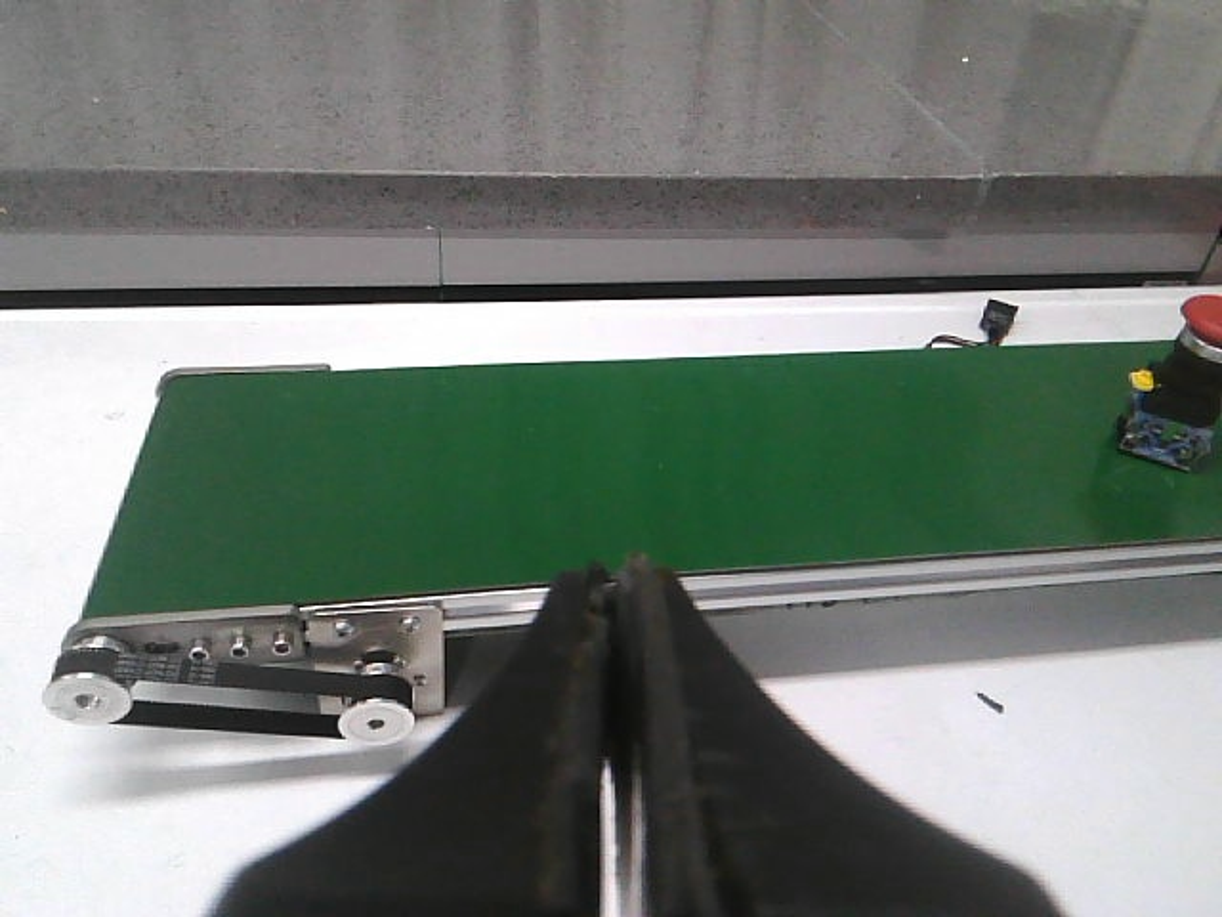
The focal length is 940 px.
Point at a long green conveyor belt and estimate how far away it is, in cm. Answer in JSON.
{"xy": [455, 478], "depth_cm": 41.2}
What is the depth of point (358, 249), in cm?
63.0
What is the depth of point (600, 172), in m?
0.617
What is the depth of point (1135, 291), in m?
0.736
